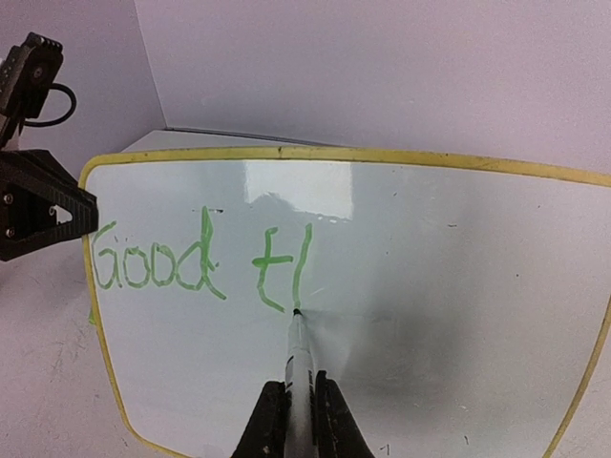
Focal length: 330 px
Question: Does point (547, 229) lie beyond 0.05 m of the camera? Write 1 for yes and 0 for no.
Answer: 1

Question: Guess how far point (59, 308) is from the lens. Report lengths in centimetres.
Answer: about 33.8 cm

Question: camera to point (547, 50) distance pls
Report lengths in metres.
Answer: about 0.326 m

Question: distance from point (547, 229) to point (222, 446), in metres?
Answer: about 0.214 m

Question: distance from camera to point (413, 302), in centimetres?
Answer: about 13.3 cm

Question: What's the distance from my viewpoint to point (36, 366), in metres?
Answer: about 0.272 m

